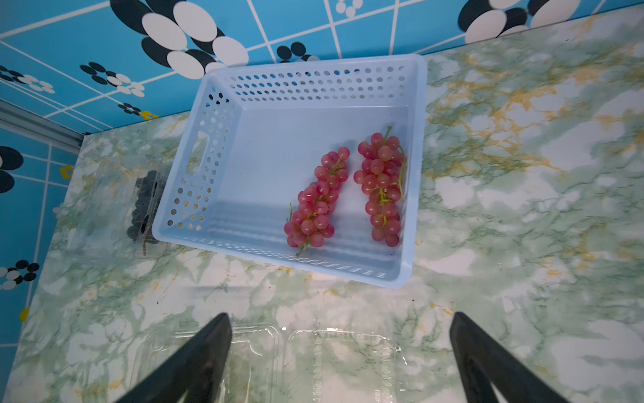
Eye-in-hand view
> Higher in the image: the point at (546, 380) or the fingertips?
The fingertips
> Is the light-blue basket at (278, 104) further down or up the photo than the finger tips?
Up
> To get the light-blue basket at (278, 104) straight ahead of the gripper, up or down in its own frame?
Up
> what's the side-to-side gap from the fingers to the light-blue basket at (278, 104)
Left 0.10 meters
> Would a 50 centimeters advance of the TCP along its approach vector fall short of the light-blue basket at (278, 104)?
Nope
